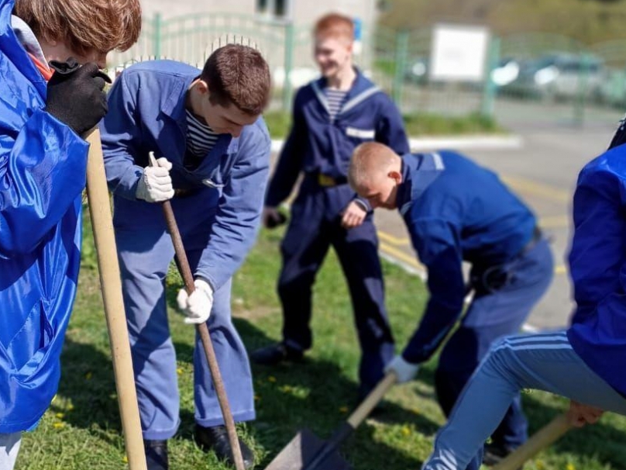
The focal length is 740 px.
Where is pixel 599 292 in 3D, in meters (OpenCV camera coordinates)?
(0.78, 0.16, 1.99)

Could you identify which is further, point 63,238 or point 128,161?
point 128,161

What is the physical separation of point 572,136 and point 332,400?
524 inches

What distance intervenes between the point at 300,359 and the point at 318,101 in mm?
1448

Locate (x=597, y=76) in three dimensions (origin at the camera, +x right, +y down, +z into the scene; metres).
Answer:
(7.63, -4.24, 19.34)

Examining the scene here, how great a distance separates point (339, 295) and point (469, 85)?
1084 centimetres

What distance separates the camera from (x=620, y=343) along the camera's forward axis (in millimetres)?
1902

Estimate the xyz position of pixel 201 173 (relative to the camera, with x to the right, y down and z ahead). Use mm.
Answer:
(-393, -219, 2617)

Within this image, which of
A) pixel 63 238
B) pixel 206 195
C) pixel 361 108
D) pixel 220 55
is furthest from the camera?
pixel 361 108

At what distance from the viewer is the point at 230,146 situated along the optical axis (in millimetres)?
2630

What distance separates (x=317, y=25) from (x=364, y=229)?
1.14m

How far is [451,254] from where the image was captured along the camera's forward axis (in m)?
2.95

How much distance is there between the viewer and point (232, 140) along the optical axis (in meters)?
2.61

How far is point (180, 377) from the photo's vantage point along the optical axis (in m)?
3.28

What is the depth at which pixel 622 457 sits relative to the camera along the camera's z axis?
12.2ft

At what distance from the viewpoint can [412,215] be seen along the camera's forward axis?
2995mm

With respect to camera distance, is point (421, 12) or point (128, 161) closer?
point (128, 161)

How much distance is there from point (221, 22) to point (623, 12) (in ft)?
50.2

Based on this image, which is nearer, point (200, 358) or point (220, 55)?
point (220, 55)

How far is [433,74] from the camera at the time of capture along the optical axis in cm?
1455

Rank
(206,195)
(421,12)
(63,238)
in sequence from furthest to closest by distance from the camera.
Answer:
(421,12)
(206,195)
(63,238)

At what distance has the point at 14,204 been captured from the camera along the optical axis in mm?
1606

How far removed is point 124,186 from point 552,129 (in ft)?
50.2
